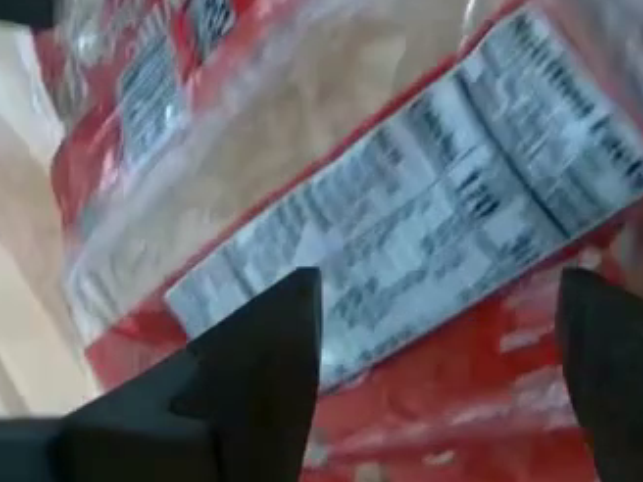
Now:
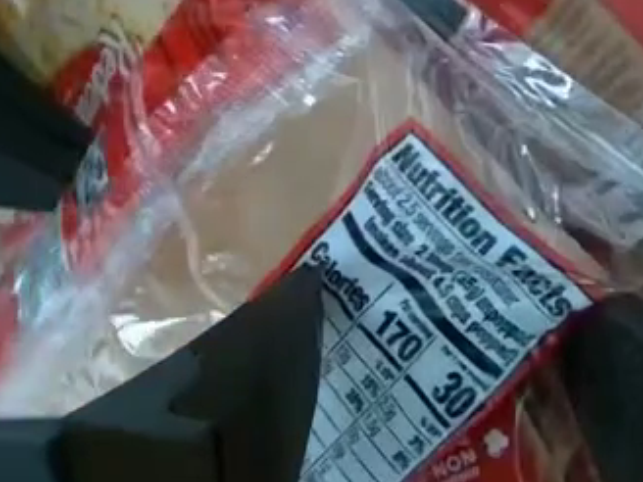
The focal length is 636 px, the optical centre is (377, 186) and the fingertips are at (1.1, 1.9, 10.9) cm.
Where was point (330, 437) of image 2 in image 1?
[400, 272]
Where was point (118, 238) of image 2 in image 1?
[237, 73]
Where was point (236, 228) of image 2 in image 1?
[350, 71]
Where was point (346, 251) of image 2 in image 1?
[449, 102]
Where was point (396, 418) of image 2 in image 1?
[464, 264]
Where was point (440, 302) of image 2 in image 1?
[527, 164]
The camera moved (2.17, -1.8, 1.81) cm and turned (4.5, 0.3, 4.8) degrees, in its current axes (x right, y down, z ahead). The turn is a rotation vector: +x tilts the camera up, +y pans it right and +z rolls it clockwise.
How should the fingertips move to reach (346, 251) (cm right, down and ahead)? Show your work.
In image 1: (449, 102)
Lens distortion: small
With the camera's turn undone = (449, 102) rotated by (-4.5, -0.3, -4.8) degrees = (440, 147)
Disparity in y = 147 - 251 = -104 px
Pixels from centre = 147 - 186 = -39 px
Depth = (focal length × move down - pixels from centre × move ahead) / disparity = (636 × (-1.8) - (-39) × 1.81) / (-104) = (-1144.8 - (-70.59)) / (-104) = -1074.21 / (-104) = 10.3 cm
Right of the camera = (x - centre x) × depth / focal length = (346 - 377) × 10.3 / 636 = -0.5 cm
Down from the camera = (y - centre y) × depth / focal length = (251 - 186) × 10.3 / 636 = 1.1 cm
Offset = (right, down, depth) - fingertips = (-0.5, 1.1, 10.3) - (1.1, 1.9, 10.9) = (-1.6, -0.8, -0.6) cm
Would closing now pinch that exact spot? yes
